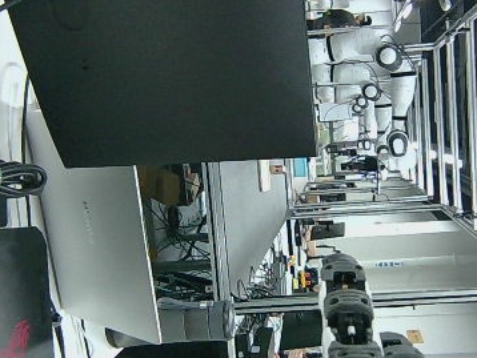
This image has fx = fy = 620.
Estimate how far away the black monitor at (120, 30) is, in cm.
70.0
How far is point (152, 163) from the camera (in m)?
0.747
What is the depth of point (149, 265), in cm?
82.1
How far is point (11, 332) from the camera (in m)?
0.714
